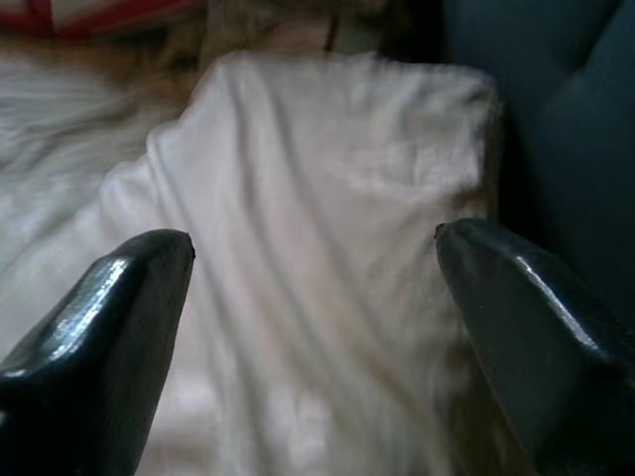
is the crumpled beige pillow at pixel [327, 199] more distant from the lens than the spot at [402, 416]
(A) No
(B) Yes
B
is the spot at [332, 32] more distant from the lens than the spot at [219, 385]
(A) No
(B) Yes
B
is the spot at [393, 193] more distant from the lens than the spot at [191, 141]
(A) Yes
(B) No
B
What's the camera's distance to the spot at [607, 41]?
(A) 33.7 centimetres
(B) 15.6 centimetres
(C) 72.8 centimetres
(D) 157.5 centimetres
A
